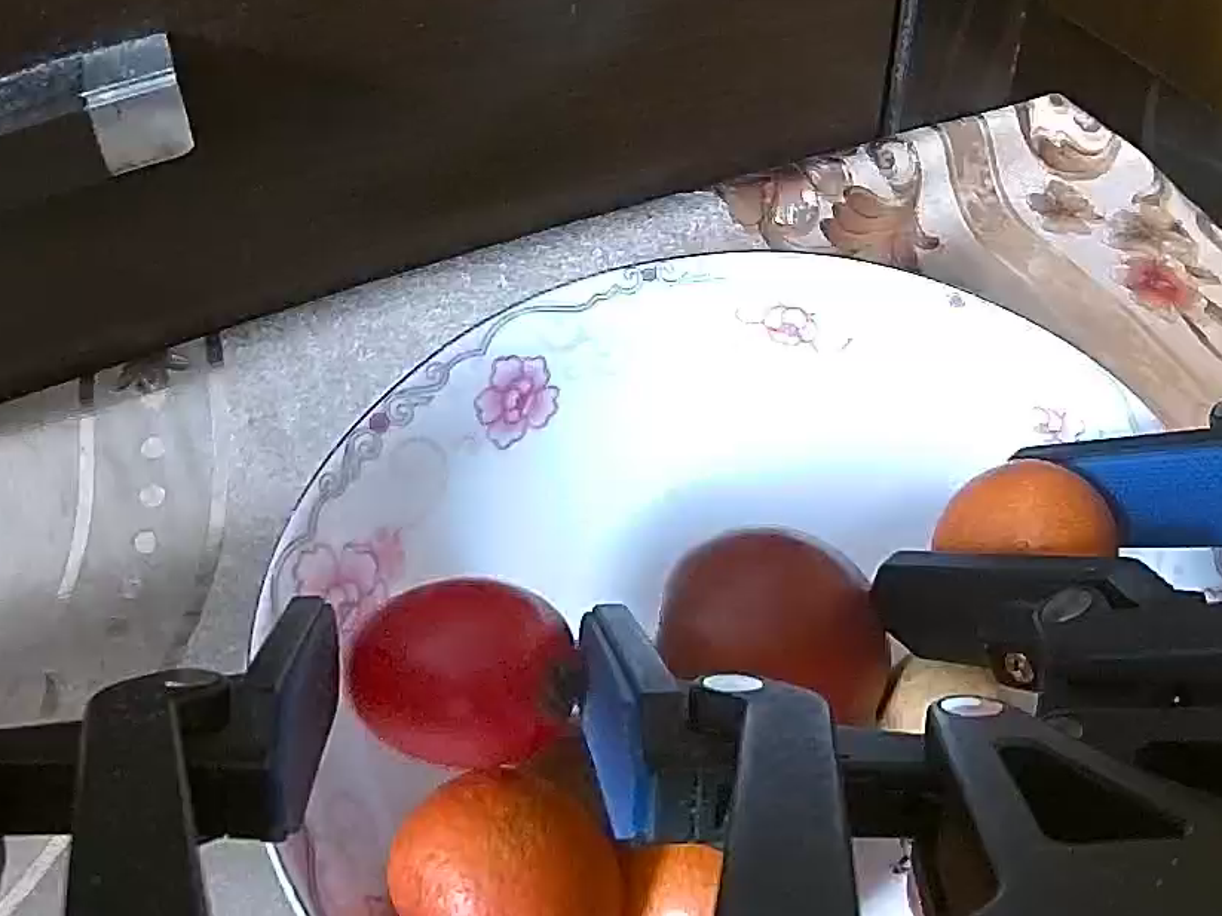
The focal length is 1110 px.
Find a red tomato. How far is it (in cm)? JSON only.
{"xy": [462, 673], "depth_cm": 13.9}
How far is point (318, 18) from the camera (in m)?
0.219
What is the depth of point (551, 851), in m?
0.143
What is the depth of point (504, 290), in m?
0.262
